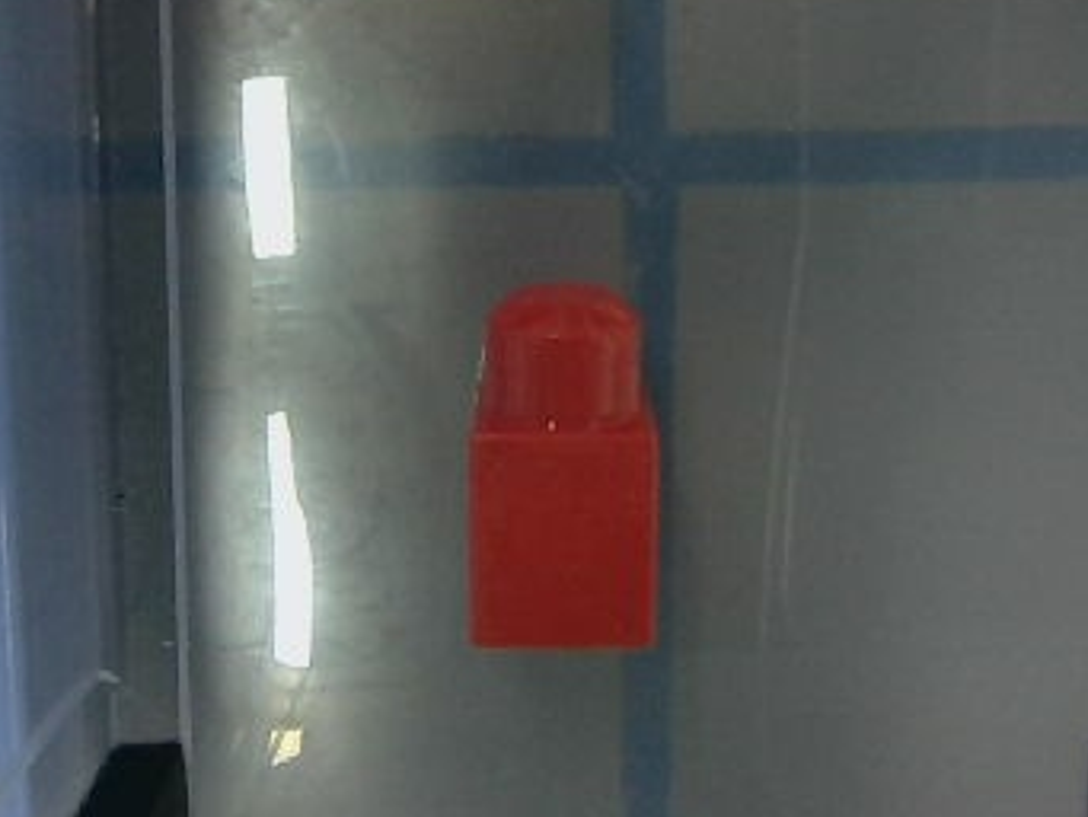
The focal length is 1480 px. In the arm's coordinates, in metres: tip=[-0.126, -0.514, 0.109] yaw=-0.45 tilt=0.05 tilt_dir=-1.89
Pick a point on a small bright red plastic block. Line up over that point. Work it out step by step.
Small bright red plastic block: pixel (566, 473)
Where the gripper would land: (592, 510)
Gap right in the picture ≈ -0.004 m
Gap up in the picture ≈ 0.006 m
Picture right, in the arm's axes = (cos(yaw), sin(yaw)) = (cos(-0.45), sin(-0.45)) = (0.900, -0.435)
Picture up, in the arm's axes = (-sin(yaw), cos(yaw)) = (0.435, 0.900)
Move = gap right * picture right + gap up * picture up = -0.004 * (0.900, -0.435) + 0.006 * (0.435, 0.900) = (-0.001, 0.007) m
New position = tip + move = (-0.126, -0.514) + (-0.001, 0.007) = (-0.127, -0.507) m
Length of the move = sqrt((-0.001)^2 + 0.007^2) = 0.007 m
Already lined up (within 0.02 m)? 0.007 < 0.02, so yes
